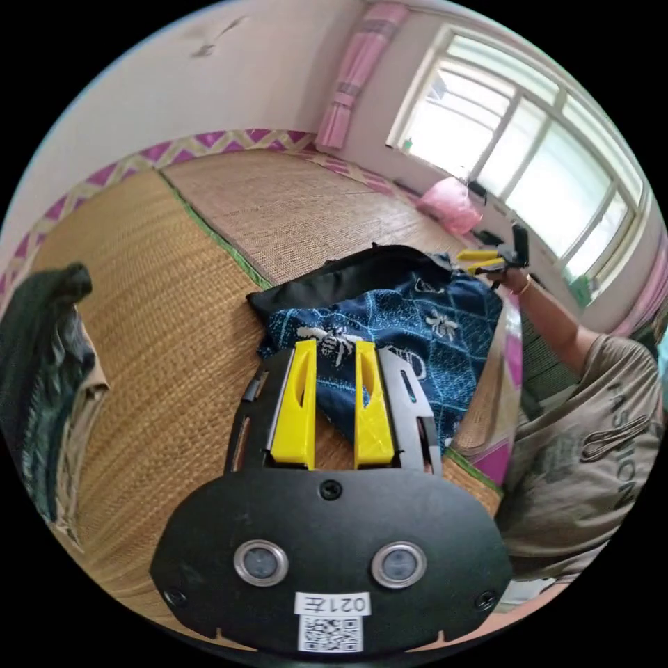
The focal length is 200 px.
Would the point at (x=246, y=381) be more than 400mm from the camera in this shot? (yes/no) no
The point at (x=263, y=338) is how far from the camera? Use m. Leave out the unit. 0.252
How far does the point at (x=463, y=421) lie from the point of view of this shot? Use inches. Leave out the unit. 10.7
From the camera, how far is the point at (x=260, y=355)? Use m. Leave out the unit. 0.240
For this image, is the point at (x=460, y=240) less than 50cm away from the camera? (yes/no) no
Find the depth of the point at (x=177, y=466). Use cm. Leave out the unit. 14.4
